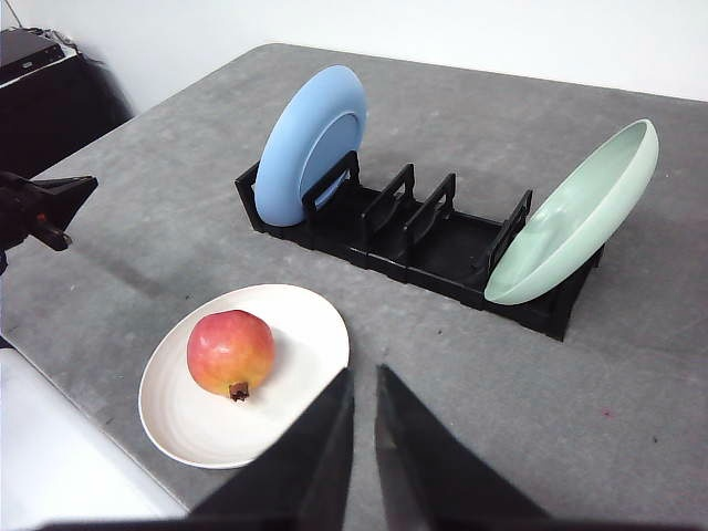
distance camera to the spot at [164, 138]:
878mm
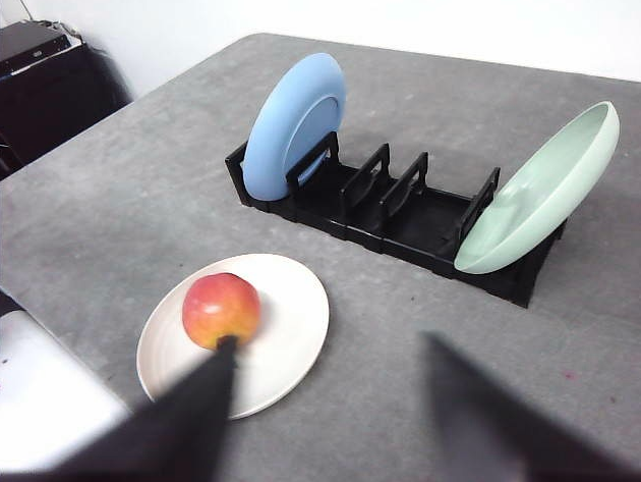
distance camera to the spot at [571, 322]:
438mm
